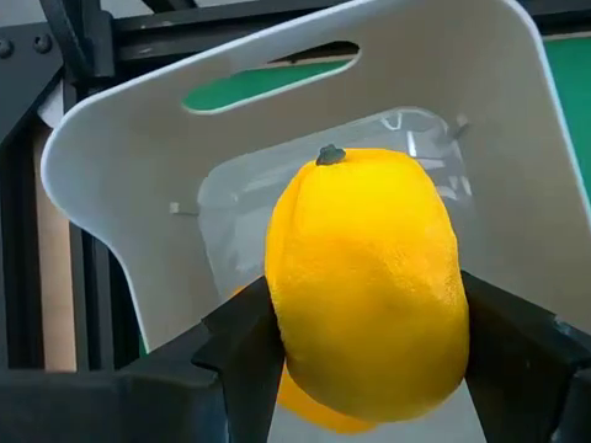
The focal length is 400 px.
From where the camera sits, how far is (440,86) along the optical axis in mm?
145

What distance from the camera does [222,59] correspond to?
109mm

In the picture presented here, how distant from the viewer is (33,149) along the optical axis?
21.4cm

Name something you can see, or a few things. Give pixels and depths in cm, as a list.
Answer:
- yellow lemon (366,283): 7.7 cm

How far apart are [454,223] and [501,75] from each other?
73mm

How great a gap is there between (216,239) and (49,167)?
0.282ft

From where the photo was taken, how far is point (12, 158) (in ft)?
0.68

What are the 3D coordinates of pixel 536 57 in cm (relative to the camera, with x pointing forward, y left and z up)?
(9.3, -5.9, 4.0)

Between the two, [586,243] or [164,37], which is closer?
[586,243]

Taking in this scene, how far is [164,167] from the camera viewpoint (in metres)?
0.16

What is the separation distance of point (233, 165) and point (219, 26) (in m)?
0.06

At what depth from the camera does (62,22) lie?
176mm

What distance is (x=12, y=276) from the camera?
0.20 metres

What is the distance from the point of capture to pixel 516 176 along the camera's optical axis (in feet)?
0.40

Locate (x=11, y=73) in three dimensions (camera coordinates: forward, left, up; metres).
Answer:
(0.195, 0.130, 0.068)

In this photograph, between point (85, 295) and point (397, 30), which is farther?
point (85, 295)

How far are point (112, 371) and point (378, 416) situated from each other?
0.14m

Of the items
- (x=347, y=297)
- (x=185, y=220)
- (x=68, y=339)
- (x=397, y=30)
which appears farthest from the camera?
(x=68, y=339)
